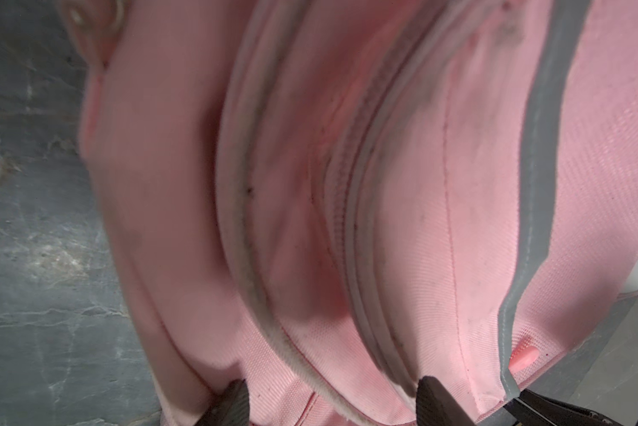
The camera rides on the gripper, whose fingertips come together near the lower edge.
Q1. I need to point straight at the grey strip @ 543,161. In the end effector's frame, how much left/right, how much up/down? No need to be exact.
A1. Right by 0.06 m / up by 0.07 m.

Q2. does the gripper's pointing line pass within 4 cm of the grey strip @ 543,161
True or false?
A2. False

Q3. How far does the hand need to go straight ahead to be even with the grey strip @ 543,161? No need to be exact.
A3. Approximately 0.02 m.

